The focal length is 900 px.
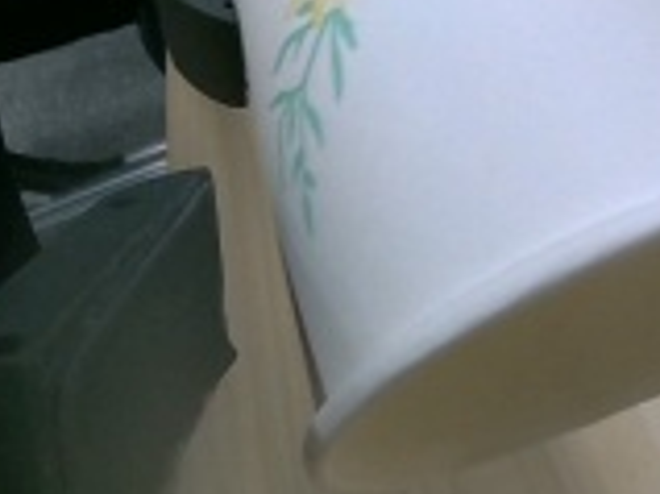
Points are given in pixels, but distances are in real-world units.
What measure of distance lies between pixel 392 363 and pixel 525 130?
0.02 metres

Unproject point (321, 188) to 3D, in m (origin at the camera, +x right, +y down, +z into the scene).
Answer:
(0.000, -0.005, 0.074)

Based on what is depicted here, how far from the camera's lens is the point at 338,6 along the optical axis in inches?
3.03

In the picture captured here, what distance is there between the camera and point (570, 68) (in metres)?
0.06

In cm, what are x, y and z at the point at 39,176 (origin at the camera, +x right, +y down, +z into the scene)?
(-44.6, -11.5, 150.3)

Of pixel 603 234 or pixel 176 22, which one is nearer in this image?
pixel 603 234

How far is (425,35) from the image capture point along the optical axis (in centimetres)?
6.9

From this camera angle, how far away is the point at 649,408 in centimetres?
19.3

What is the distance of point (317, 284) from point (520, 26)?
0.03m

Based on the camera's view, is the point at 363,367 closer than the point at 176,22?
Yes

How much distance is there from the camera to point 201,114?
1.074ft

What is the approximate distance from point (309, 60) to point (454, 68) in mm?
18

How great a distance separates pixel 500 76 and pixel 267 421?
6.96 inches

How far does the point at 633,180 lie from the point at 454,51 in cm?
1.8

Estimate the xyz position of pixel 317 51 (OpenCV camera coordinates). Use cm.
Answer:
(-0.1, -1.7, 7.9)

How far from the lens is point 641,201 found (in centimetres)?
5.5

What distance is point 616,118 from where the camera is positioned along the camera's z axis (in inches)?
2.32

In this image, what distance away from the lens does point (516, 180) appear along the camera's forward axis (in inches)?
2.35

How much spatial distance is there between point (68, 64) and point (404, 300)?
1965 millimetres

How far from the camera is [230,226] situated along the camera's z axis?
0.28 meters
